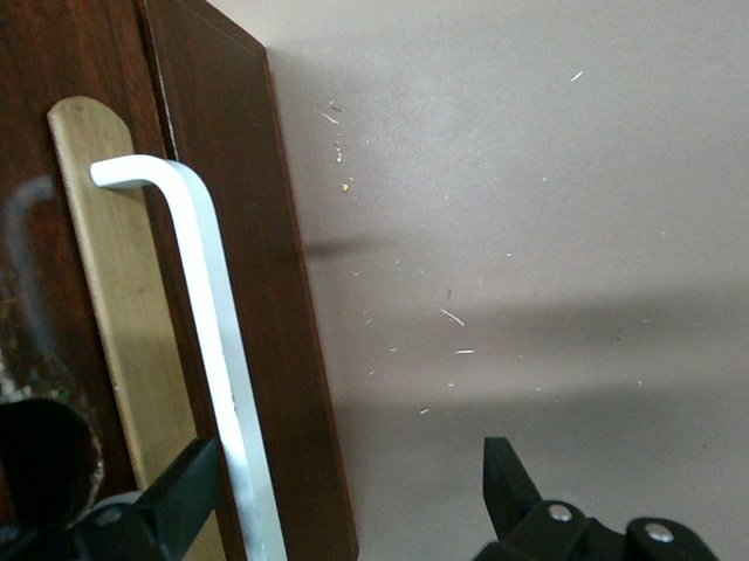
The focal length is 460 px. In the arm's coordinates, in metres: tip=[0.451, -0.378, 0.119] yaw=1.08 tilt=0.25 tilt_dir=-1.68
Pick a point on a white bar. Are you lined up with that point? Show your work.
White bar: at (221, 374)
Going straight down, the gripper lands at: (408, 347)
Gap right in the picture ~ -0.030 m
Gap up in the picture ~ 0.041 m (measured in the arm's xy plane; from this camera angle, the point appears below the landing spot)
Picture right, in the arm's axes = (cos(yaw), sin(yaw)) = (cos(1.08), sin(1.08)) = (0.471, 0.882)
Picture up, in the arm's axes = (-sin(yaw), cos(yaw)) = (-0.882, 0.471)
Move = gap right * picture right + gap up * picture up = -0.030 * (0.471, 0.882) + 0.041 * (-0.882, 0.471) = (-0.050, -0.007) m
Goal = tip + move = (0.451, -0.378) + (-0.050, -0.007) = (0.401, -0.385) m
Distance to move = sqrt((-0.050)**2 + (-0.007)**2) = 0.050 m
Lined up (within 0.02 m)? 0.050 >= 0.02, so no
